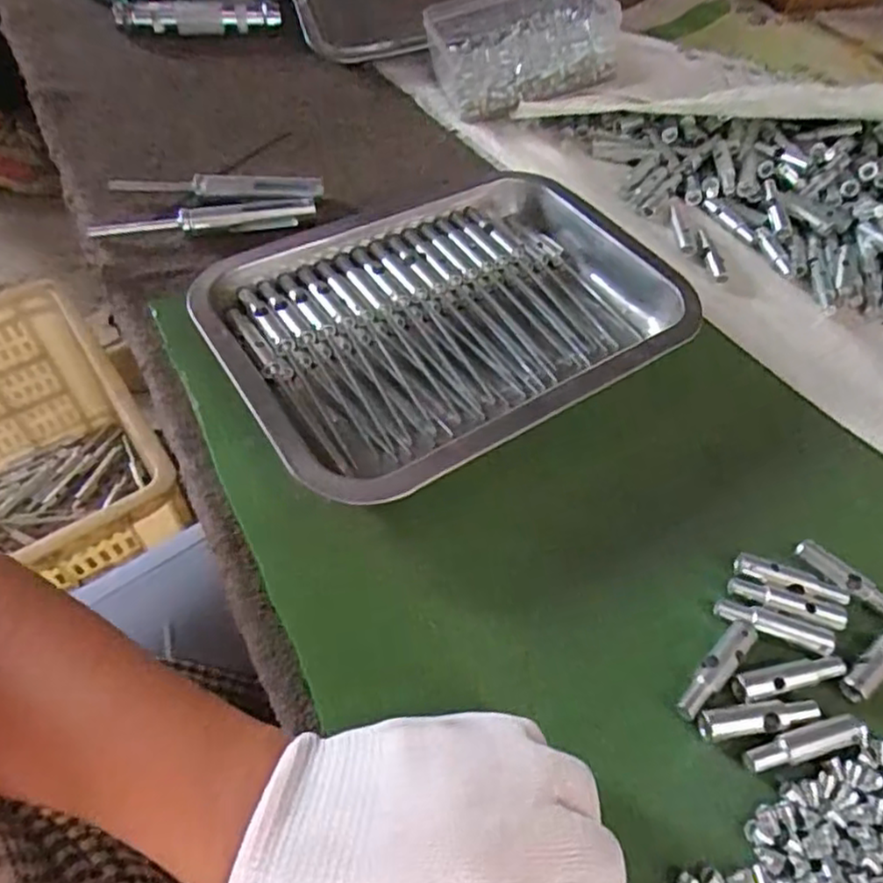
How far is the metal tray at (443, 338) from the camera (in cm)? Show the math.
Opposite edges: (256, 424), (620, 227)
Physical span ≈ 23.8 cm
Span in pixels = √((620 − 256)² + (424 − 227)²) = 414 px
Focal length ≈ 680 px
Depth = focal length × physical span / span in pixels = 680 × 23.8 / 414 = 39.1 cm
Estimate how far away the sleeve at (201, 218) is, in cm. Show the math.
Opposite edges: (89, 227), (316, 214)
Physical span ≈ 15.2 cm
Span in pixels = √((316 − 89)² + (227 − 214)²) = 227 px
Depth = focal length × physical span / span in pixels = 680 × 15.2 / 227 = 45.5 cm
